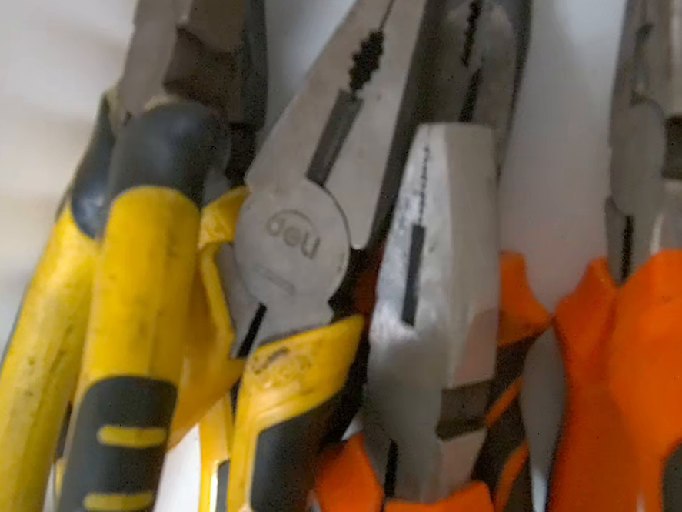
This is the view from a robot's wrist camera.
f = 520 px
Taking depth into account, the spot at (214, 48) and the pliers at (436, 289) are 5 centimetres apart.
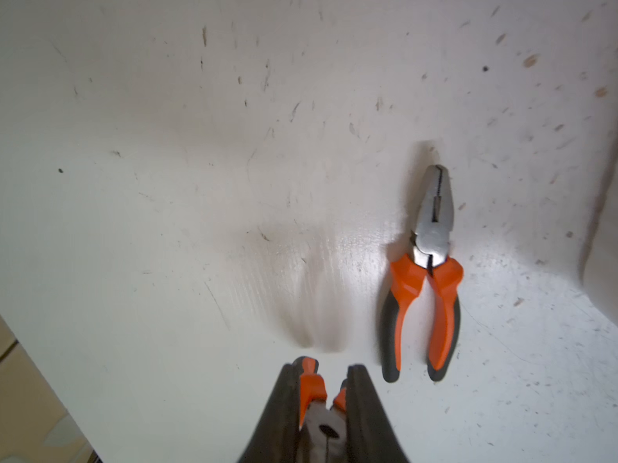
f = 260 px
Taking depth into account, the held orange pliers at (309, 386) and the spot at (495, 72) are 17 centimetres apart.
